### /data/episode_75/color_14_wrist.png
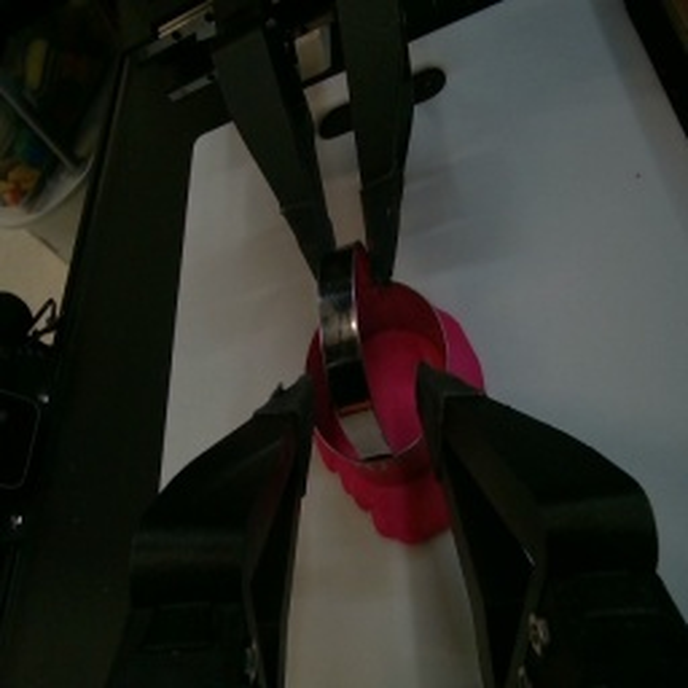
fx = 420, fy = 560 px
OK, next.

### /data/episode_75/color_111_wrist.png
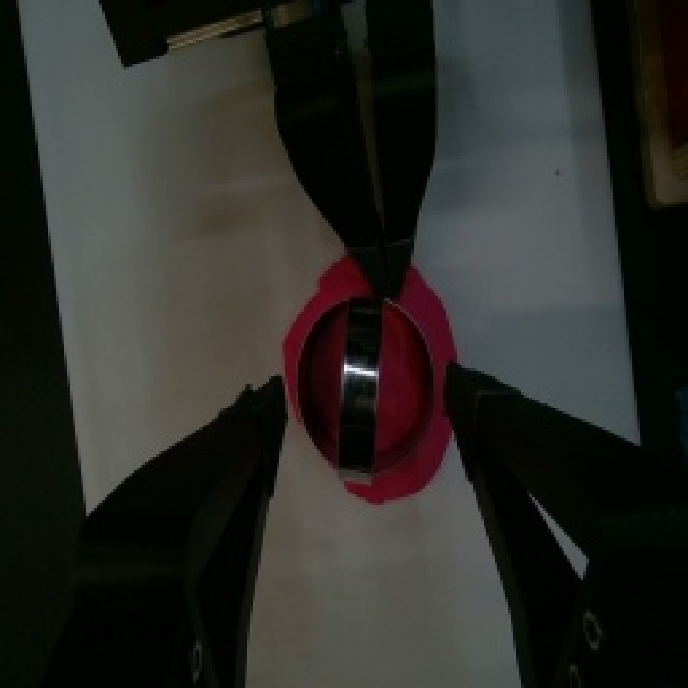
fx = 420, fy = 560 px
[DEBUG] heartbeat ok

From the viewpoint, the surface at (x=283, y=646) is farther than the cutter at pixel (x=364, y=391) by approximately 6 centimeters.
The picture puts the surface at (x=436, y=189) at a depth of 19 centimeters.
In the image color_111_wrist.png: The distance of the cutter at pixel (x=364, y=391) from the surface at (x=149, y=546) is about 9 centimeters.
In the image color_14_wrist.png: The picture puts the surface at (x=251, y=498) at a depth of 8 centimeters.
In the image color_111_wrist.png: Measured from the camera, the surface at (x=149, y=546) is 7 centimeters away.
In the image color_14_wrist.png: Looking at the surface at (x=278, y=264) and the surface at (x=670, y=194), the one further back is the surface at (x=278, y=264).
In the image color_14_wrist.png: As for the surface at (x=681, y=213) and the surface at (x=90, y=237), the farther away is the surface at (x=90, y=237).
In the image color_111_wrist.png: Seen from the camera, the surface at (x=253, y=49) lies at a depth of 20 centimeters.
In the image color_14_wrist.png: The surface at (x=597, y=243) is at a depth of 19 centimeters.
